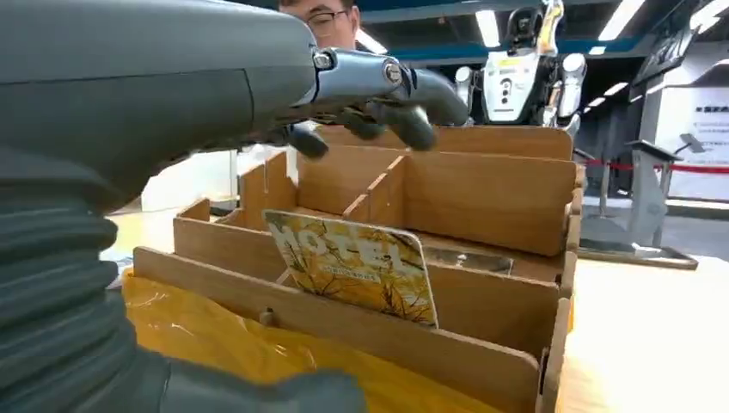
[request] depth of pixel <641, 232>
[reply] 3.005 metres
